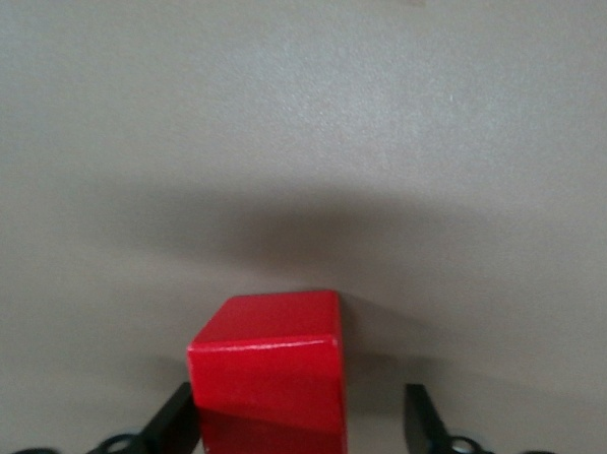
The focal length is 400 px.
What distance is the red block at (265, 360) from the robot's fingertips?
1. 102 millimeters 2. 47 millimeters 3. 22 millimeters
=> 2. 47 millimeters
